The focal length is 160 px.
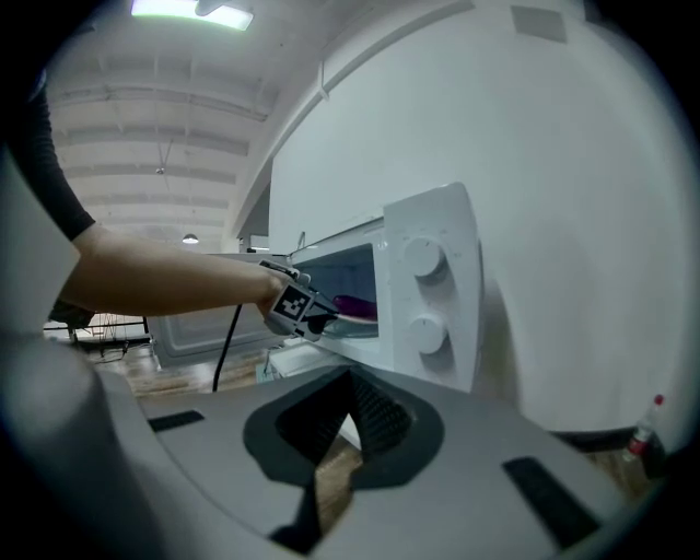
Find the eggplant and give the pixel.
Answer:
(357, 305)

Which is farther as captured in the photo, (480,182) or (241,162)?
(241,162)

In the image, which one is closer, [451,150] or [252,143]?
[451,150]

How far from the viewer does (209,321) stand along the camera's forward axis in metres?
0.293

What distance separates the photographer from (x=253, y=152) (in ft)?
7.163

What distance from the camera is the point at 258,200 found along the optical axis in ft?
7.957

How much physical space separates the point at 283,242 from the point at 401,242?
128.5cm

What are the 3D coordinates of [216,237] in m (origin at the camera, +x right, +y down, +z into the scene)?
(-5.082, -1.631, 5.048)

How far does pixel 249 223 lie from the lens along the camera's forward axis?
3295mm

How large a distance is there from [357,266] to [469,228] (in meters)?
0.482

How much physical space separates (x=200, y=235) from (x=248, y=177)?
14.594 ft

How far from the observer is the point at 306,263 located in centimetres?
40.5

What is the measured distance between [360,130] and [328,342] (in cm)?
95.7

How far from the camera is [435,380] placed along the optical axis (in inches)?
5.78

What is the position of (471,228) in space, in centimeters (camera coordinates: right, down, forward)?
(10.3, -4.6, 12.0)

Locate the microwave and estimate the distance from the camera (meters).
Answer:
(431, 284), 0.148 meters

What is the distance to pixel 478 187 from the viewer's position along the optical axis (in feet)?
1.213

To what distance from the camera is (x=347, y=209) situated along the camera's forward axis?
2.466 ft

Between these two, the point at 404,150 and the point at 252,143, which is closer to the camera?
the point at 404,150
